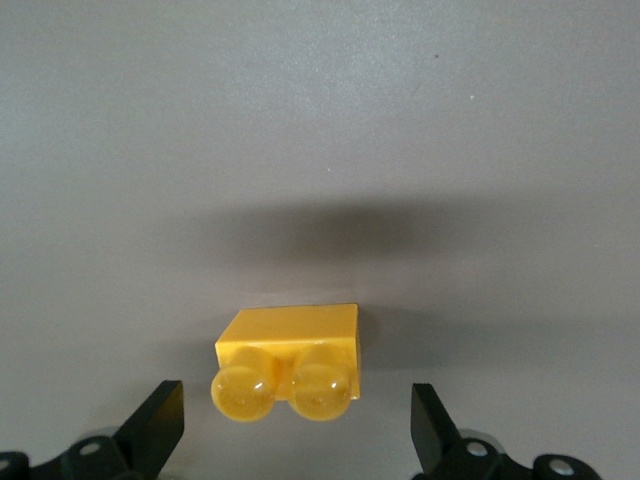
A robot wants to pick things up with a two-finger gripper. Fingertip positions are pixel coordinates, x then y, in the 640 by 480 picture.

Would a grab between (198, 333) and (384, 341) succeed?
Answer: Yes

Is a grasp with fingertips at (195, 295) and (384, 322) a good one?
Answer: No

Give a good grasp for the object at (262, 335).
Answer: [[209, 366], [381, 345]]

